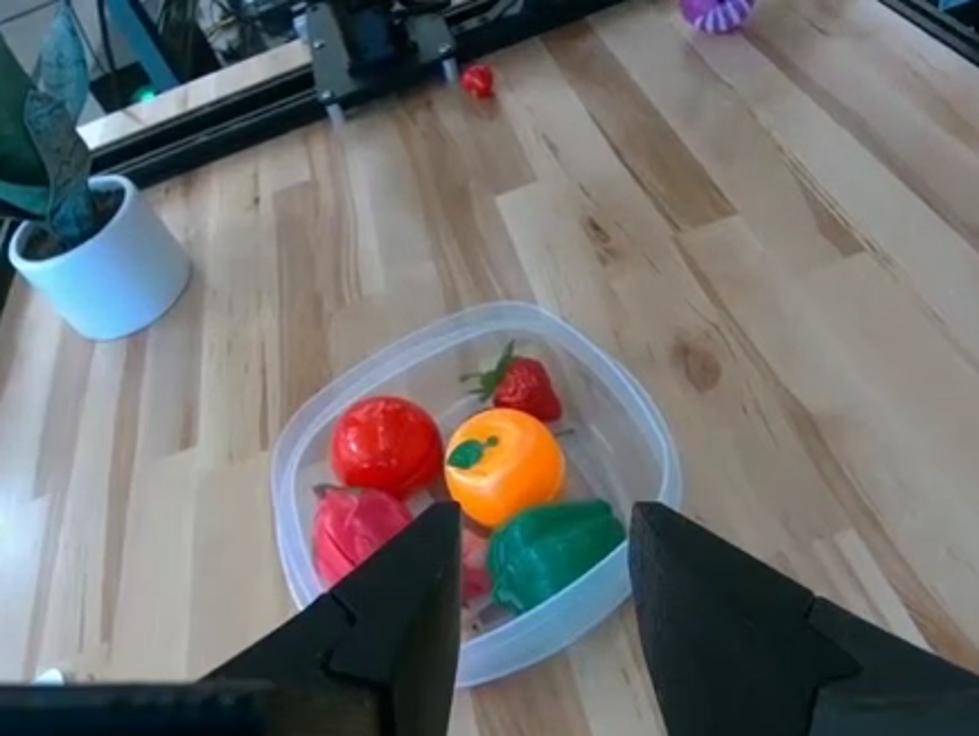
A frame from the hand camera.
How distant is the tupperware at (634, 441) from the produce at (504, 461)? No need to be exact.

9 cm.

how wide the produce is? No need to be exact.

5 cm.

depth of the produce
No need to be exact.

29 cm.

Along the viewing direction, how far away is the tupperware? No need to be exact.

36 cm.

